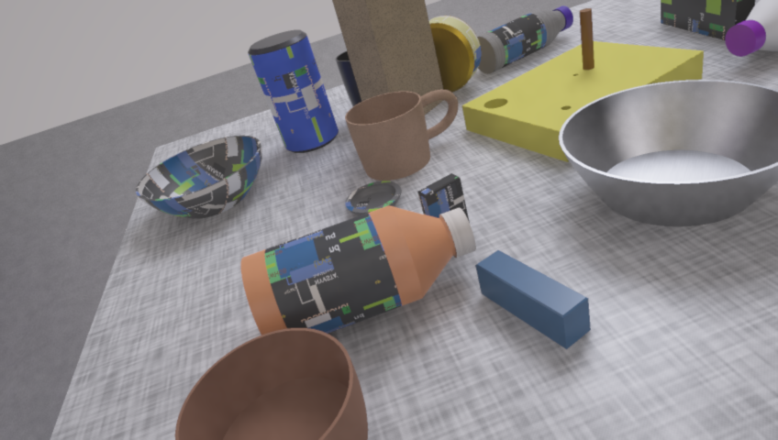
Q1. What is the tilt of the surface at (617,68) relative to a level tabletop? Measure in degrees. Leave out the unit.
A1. 0

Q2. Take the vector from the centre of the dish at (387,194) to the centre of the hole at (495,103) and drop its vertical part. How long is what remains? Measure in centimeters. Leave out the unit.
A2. 15.7

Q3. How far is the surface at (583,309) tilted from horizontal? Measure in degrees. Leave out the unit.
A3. 89

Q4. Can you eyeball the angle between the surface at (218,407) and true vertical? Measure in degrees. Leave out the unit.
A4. 5

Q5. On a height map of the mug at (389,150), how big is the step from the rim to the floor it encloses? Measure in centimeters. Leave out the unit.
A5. 5.5

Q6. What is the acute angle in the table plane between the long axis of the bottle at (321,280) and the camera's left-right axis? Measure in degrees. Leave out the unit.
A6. 14

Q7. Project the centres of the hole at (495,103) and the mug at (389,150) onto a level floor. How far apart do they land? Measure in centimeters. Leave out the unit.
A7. 10.8

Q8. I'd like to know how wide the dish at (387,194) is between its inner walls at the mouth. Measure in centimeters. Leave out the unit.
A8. 4.1

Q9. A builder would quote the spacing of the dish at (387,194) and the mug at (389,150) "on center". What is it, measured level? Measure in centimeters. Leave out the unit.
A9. 7.3

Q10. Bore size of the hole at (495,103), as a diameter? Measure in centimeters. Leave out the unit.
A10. 2.3

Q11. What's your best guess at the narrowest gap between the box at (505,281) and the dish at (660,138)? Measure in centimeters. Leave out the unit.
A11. 7.6

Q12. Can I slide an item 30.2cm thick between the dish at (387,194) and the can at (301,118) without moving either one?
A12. No.

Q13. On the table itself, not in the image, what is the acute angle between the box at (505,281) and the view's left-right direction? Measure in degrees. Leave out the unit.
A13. 56

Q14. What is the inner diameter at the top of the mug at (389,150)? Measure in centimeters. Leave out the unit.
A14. 7.0

